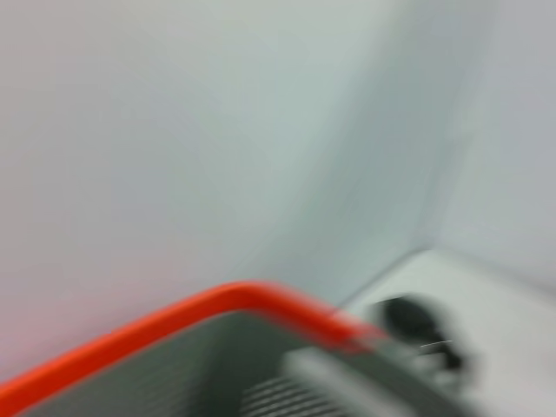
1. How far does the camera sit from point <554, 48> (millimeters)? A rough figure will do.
~796 millimetres
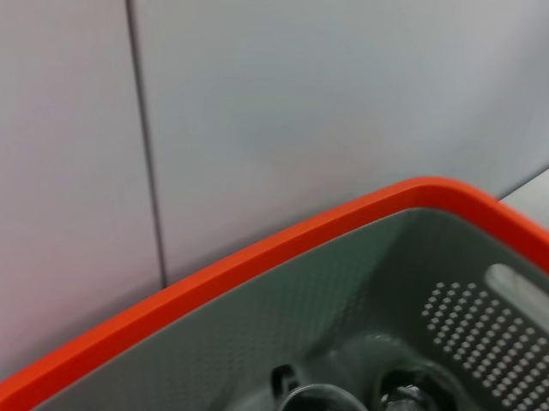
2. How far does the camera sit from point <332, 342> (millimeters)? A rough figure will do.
~476 millimetres
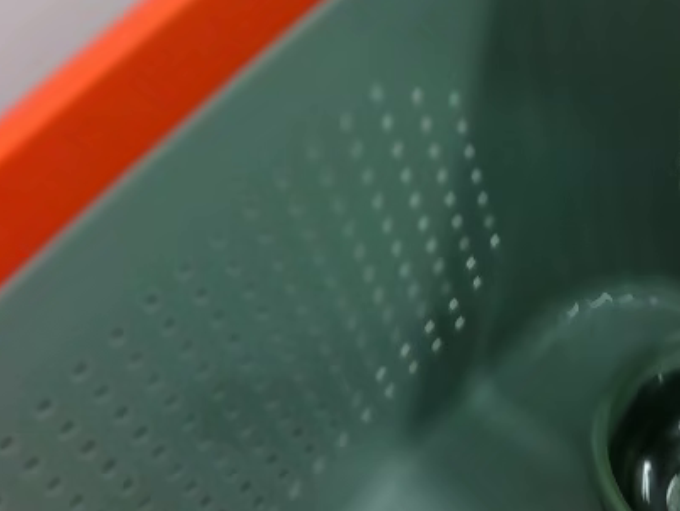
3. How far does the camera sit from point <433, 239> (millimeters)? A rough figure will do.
~281 millimetres
